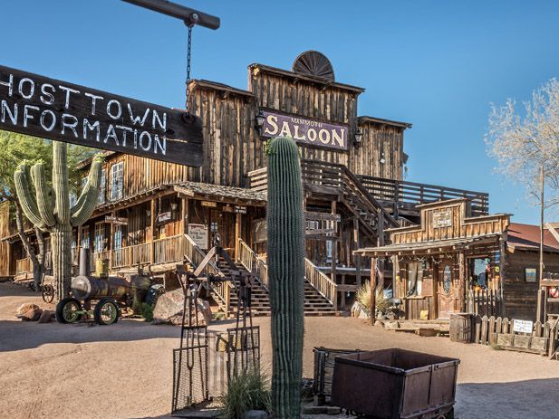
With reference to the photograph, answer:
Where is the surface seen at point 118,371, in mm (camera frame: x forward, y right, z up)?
(13347, -3006, -3035)

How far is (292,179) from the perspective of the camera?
9.20m

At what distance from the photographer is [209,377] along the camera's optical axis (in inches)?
524

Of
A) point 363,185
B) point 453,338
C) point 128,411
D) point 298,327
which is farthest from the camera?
point 363,185

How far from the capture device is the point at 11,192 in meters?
33.0

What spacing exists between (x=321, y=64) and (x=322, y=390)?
24430mm

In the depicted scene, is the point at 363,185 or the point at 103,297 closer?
the point at 103,297

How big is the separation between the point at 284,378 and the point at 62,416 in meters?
3.62

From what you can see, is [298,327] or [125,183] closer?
[298,327]

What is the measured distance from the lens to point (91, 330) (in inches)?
716

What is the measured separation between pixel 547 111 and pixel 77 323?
56.1 feet

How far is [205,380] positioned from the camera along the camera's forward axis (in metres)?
12.2

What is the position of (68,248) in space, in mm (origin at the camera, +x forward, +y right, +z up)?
(23772, -6976, -1292)

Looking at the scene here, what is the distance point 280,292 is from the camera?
8.85 metres

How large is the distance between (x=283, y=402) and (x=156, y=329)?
10368mm

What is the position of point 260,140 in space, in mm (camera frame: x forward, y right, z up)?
(31048, -829, 3042)

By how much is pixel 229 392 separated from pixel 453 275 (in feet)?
50.4

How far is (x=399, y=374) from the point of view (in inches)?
330

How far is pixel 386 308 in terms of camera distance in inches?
905

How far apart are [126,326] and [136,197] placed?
418 inches

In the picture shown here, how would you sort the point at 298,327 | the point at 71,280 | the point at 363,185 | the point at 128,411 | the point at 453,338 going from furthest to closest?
the point at 363,185 > the point at 71,280 > the point at 453,338 > the point at 128,411 > the point at 298,327

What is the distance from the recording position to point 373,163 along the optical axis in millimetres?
34625
